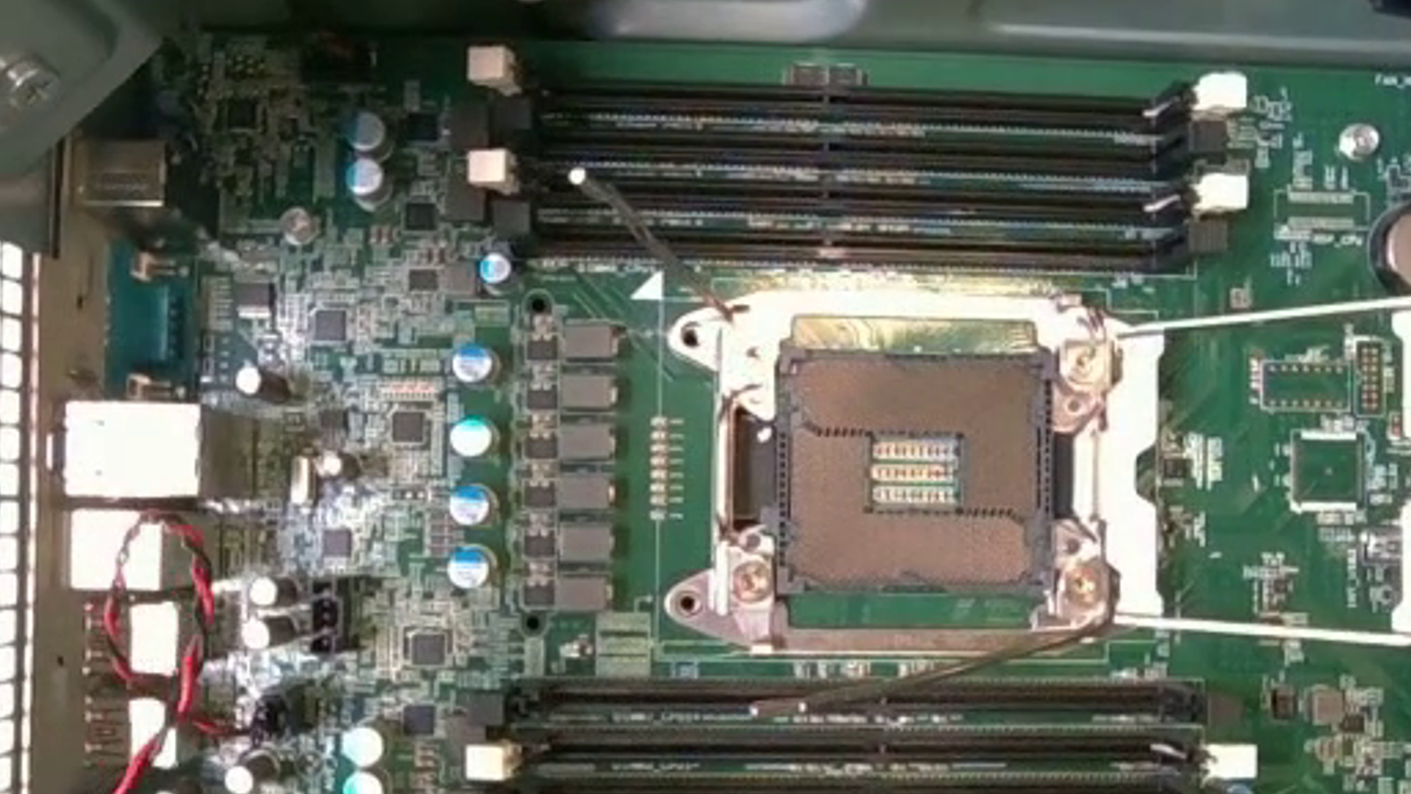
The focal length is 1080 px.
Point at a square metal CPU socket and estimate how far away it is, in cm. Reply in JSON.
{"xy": [912, 454], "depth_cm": 23.1}
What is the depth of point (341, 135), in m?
0.228
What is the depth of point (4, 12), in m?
0.146
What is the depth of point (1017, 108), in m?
0.230
